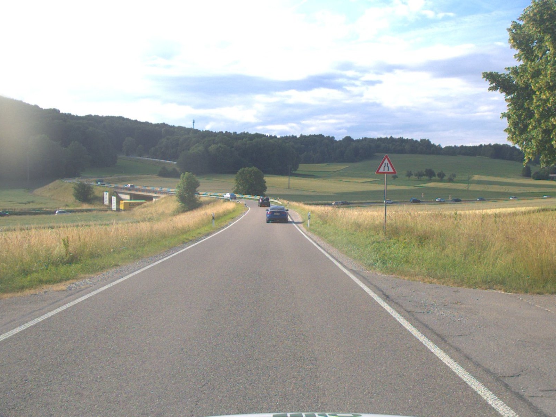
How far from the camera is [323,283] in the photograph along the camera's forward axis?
11.3 metres

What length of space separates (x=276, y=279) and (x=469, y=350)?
20.1ft

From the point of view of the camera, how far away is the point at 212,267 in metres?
14.3

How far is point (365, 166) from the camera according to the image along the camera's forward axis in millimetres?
21837

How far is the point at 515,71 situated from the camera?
63.8 ft

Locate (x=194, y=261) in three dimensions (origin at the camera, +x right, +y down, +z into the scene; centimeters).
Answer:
(-236, 142, 1583)

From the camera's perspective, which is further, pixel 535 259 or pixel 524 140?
pixel 524 140

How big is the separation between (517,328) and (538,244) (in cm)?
450

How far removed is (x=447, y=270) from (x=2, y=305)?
8.87 m

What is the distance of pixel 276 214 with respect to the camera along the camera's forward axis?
45769 mm

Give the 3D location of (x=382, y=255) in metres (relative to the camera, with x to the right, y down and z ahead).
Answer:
(3.36, 1.44, 17.98)

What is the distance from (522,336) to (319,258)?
10.1 meters

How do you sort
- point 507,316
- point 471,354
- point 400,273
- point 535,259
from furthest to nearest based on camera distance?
point 400,273, point 535,259, point 507,316, point 471,354

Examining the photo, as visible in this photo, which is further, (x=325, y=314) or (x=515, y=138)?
(x=515, y=138)

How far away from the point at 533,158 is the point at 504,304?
38.5 ft

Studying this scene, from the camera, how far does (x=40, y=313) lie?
806 cm

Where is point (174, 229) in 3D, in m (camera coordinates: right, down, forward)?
(-5.57, 1.08, 30.44)

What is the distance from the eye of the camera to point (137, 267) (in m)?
14.8

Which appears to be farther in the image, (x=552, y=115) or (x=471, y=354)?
(x=552, y=115)

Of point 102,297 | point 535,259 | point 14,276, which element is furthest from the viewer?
point 14,276

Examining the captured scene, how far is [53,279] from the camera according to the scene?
1161 centimetres

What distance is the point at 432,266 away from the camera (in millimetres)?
12817

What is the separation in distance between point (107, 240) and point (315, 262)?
727 cm
